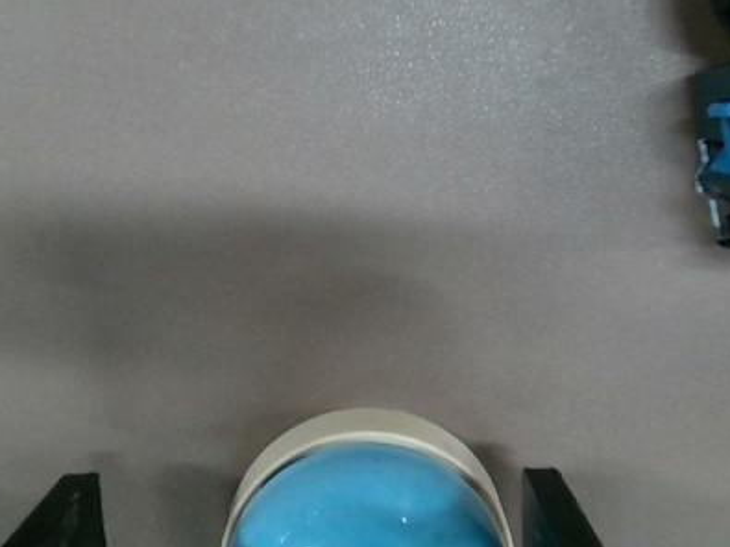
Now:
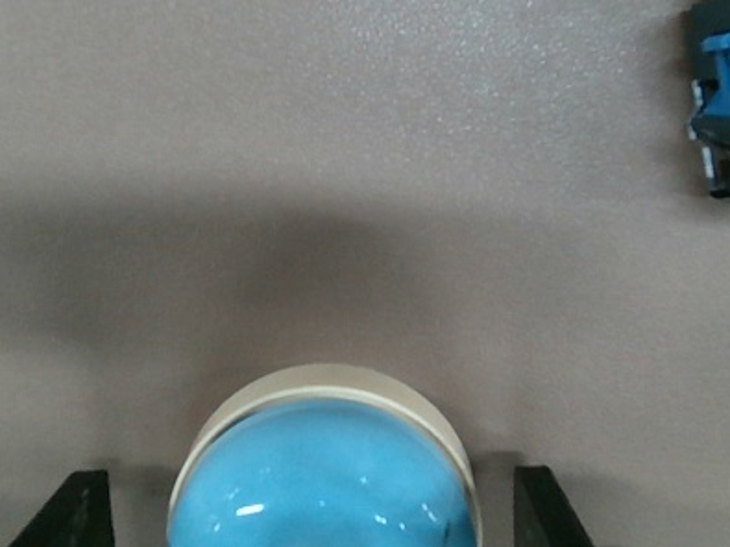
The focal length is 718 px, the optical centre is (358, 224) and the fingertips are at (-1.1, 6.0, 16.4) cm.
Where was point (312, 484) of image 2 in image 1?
[358, 525]
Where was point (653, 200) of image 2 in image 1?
[664, 249]
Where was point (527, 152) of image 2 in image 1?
[547, 208]
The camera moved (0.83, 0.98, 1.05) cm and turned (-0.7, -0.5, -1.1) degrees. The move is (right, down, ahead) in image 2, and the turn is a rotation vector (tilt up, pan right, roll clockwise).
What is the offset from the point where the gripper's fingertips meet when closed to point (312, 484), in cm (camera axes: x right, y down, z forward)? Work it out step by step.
Match in image 1: (358, 525)
Lens distortion: small
With the camera's turn undone = (358, 525) rotated by (0.7, 0.5, 1.1) degrees = (359, 515)
Disparity in x = 359 - 312 = 47 px
Pixels from centre = 359 - 358 = 1 px
Depth = (focal length · move right - pixels from centre · move ahead) / disparity = (718 · 0.83 - 1 · 1.05) / 47 = (595.94 - 1.05) / 47 = 594.89 / 47 = 12.7 cm
Right of the camera = (x - centre x) · depth / focal length = (312 - 358) · 12.7 / 718 = -0.8 cm
Down from the camera = (y - centre y) · depth / focal length = (484 - 224) · 12.7 / 718 = 4.6 cm
Offset = (right, down, depth) - fingertips = (-0.8, 4.6, 12.7) - (-1.1, 6.0, 16.4) = (0.3, -1.4, -3.7) cm
Between the fingers? maybe
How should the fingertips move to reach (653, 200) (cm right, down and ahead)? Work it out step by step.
Match in image 1: (664, 249)
Lens distortion: small
With the camera's turn undone = (664, 249) rotated by (0.7, 0.5, 1.1) degrees = (671, 246)
Disparity in y = 246 - 200 = 46 px
Pixels from centre = 246 - 224 = 22 px
Depth = (focal length · move down - pixels from centre · move ahead) / disparity = (718 · 0.98 - 22 · 1.05) / 46 = (703.64 - 23.1) / 46 = 680.54 / 46 = 14.8 cm
Right of the camera = (x - centre x) · depth / focal length = (653 - 358) · 14.8 / 718 = 6.1 cm
Down from the camera = (y - centre y) · depth / focal length = (200 - 224) · 14.8 / 718 = -0.5 cm
Offset = (right, down, depth) - fingertips = (6.1, -0.5, 14.8) - (-1.1, 6.0, 16.4) = (7.2, -6.5, -1.6) cm
Between the fingers? no
